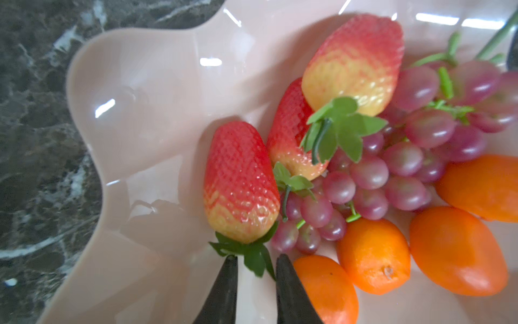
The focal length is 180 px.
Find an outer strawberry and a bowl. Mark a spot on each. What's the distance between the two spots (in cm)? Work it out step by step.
Outer strawberry: pixel (241, 198), depth ≈ 8.6 cm
Bowl: pixel (157, 85), depth ≈ 7.4 cm
Difference in the image plane ≈ 5.6 cm
Depth difference = 8.6 − 7.4 = 1.2 cm
Distance = √(difference in the image plane² + depth difference²) = √(5.6² + 1.2²) = 5.7 cm
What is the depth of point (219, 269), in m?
0.11
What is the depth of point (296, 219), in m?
0.11
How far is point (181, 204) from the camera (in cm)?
9.4
